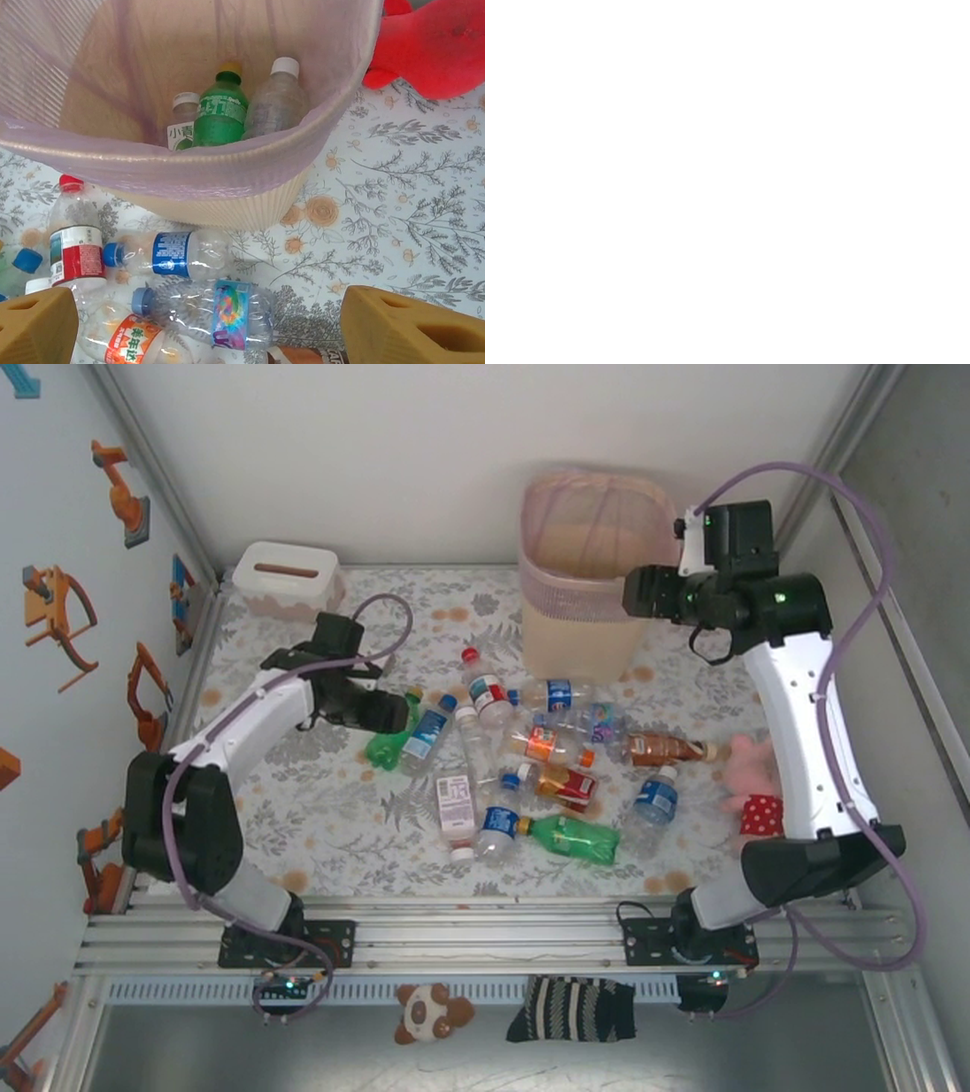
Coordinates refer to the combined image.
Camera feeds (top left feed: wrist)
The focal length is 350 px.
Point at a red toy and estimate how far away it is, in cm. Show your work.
Pixel: (445, 41)
Endpoints: (426, 4), (426, 98)
Size in pixels = 98 - 4 = 94 px
Real size ≈ 11.0 cm
Depth = focal length × real size / size in pixels = 350 × 11.0 / 94 = 41.0 cm
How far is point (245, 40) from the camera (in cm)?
39.9
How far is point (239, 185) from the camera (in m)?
0.210
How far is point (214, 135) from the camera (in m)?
0.385
